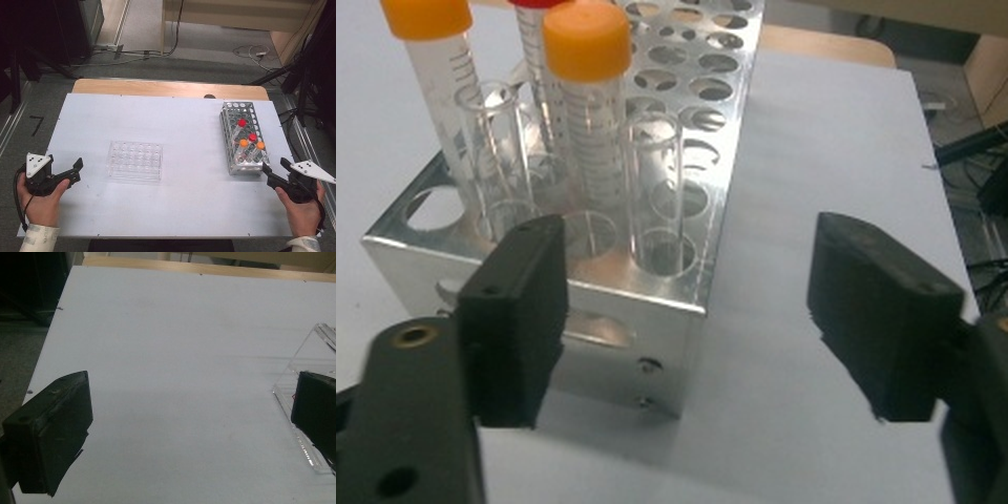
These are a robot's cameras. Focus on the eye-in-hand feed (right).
The orange-capped tube seen at [586, 64] to the spot at [425, 347], how far, in cm?

About 7.2 cm.

The spot at [826, 100] to the spot at [423, 129], how far, in cm?

About 28.1 cm.

The spot at [828, 291] to the spot at [431, 101], how far, in cm?

About 12.1 cm.

The spot at [971, 49] to the spot at [782, 461], how far, in cm?

About 227.7 cm.

Let me know the depth of the spot at [431, 101]. Give it in cm.

About 13.1 cm.

ok so the orange-capped tube seen at [586, 64] and the spot at [423, 129], which one is further away from the camera in this shot

The spot at [423, 129].

Checking: how far is the spot at [828, 291] from my camera right now, in cm?

About 9.6 cm.

How far away from the viewer does the spot at [971, 49] sit, in cm?

About 189.2 cm.

